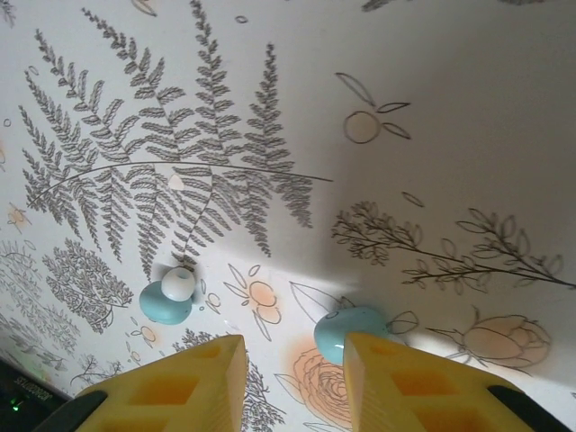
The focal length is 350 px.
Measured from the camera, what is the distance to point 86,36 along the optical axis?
0.114m

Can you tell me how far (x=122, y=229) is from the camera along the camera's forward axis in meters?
0.146

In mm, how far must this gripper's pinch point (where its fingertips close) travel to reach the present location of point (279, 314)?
29

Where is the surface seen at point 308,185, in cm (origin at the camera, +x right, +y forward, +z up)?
(0.5, 9.8, 0.8)

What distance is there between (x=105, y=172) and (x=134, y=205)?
0.017m

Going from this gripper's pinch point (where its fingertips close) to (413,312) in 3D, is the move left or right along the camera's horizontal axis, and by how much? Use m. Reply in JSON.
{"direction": "right", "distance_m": 0.033}

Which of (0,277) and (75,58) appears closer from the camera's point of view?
(75,58)

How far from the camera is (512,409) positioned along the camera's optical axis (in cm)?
5.6

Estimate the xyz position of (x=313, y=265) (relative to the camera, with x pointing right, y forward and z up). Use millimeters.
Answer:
(7, 107, -15)

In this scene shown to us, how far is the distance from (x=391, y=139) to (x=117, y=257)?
0.130 metres

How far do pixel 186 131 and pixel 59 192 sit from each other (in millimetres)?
88

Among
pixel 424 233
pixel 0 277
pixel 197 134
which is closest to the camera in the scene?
pixel 424 233

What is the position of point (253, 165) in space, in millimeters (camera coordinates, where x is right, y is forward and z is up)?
(-11, 103, 15)

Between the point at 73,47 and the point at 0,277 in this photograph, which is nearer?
the point at 73,47

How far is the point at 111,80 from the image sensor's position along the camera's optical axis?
0.117 m

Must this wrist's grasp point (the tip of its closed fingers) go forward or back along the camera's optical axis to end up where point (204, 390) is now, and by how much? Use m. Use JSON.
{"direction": "back", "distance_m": 0.030}

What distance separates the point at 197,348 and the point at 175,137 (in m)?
0.066

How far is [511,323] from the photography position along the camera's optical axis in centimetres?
8.6

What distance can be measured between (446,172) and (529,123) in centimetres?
1.8

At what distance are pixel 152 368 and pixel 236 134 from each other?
0.210 feet

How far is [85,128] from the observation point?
13.2 centimetres

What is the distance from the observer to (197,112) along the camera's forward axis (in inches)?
4.14

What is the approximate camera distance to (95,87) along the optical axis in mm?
121

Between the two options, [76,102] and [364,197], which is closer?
[364,197]

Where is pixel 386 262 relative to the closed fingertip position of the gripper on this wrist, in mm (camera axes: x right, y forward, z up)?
(25, 2, 23)

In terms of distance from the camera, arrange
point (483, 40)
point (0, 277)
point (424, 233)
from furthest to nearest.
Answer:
point (0, 277) > point (424, 233) > point (483, 40)

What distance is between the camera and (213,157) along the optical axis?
0.109 metres
